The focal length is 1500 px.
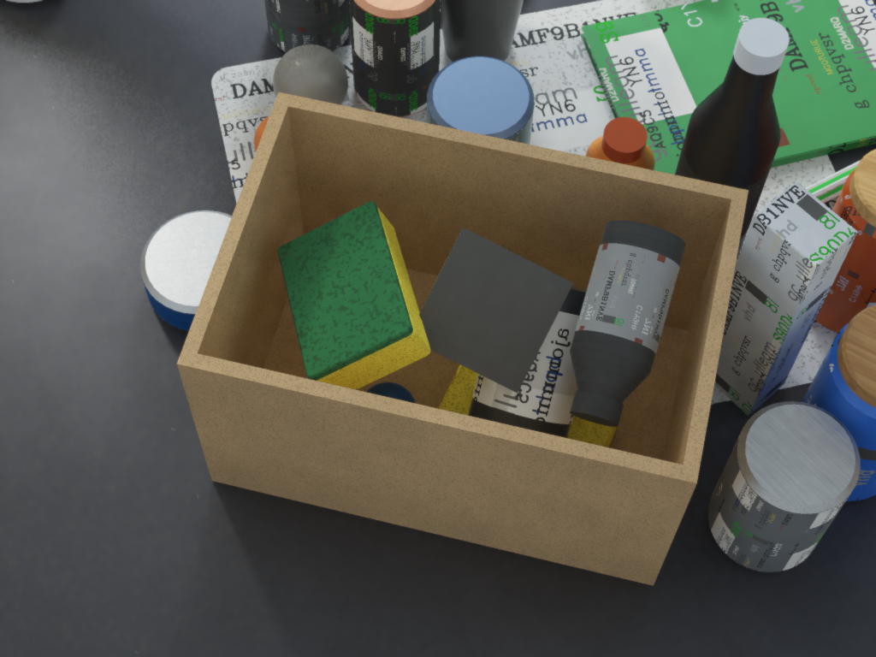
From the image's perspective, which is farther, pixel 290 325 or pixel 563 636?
pixel 290 325

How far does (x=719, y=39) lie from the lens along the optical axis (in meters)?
1.178

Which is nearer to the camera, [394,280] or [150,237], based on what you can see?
[394,280]

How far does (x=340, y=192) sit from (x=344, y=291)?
0.125m

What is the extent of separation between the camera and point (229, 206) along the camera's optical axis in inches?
43.65

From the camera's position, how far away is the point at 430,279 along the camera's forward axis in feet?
3.532

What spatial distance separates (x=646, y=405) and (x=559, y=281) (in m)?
0.159

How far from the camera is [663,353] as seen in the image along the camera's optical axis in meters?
1.050

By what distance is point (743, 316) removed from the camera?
3.129 feet

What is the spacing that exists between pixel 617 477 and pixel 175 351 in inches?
14.15

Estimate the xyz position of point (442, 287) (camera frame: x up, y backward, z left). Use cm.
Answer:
(2.5, -91.1, -0.3)

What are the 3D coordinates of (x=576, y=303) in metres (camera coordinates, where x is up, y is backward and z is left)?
(0.016, -0.920, -0.085)

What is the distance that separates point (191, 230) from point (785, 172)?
44.6cm

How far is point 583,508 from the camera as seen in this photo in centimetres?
89.0

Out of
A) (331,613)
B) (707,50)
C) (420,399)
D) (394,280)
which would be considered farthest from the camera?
(707,50)

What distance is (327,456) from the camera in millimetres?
917

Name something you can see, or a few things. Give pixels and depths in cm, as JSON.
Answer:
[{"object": "box", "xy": [778, 292], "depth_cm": 90.4}, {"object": "can", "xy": [783, 486], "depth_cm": 88.8}]

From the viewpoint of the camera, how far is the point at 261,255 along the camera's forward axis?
0.959 metres
